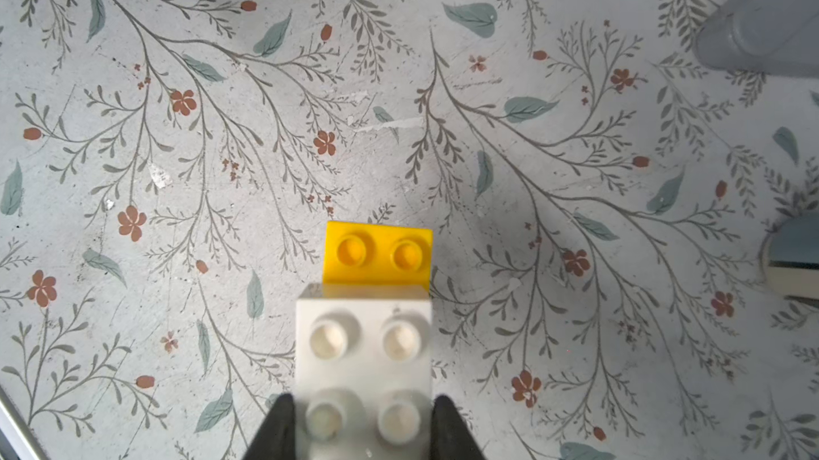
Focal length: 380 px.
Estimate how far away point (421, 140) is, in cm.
22.9
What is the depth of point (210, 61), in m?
0.230
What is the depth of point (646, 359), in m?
0.227
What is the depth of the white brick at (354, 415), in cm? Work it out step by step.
True size ~ 2.8 cm
Endpoints: (297, 415), (429, 415)
Apparent size = 429 - 297 = 132 px
Distance = focal length * true size / apparent size = 380 * 2.8 / 132 = 8.1 cm
